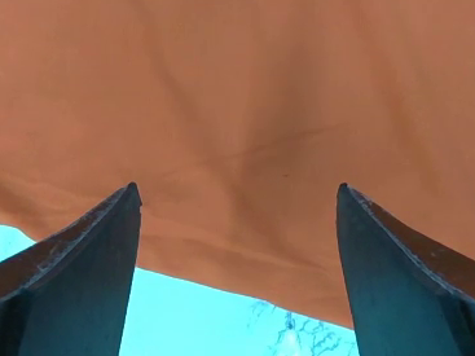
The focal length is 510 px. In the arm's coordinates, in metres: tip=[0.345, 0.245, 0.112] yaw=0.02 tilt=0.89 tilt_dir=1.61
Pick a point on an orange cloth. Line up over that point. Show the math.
Orange cloth: pixel (241, 17)
Spot straight below the gripper: (243, 177)
Gap right in the image ≈ 0.001 m
Gap up in the image ≈ 0.076 m
Image right, in the arm's axes = (cos(yaw), sin(yaw)) = (cos(0.02), sin(0.02)) = (1.000, 0.020)
Image up, in the arm's axes = (-sin(yaw), cos(yaw)) = (-0.020, 1.000)
Move = gap right × image right + gap up × image up = 0.001 × (1.000, 0.020) + 0.076 × (-0.020, 1.000) = (-0.001, 0.076) m
Target = tip + move = (0.345, 0.245) + (-0.001, 0.076) = (0.344, 0.321) m
Distance to move = √((-0.001)² + 0.076²) = 0.076 m
Lined up before the move (within 0.02 m)? 0.076 ≥ 0.02, so no
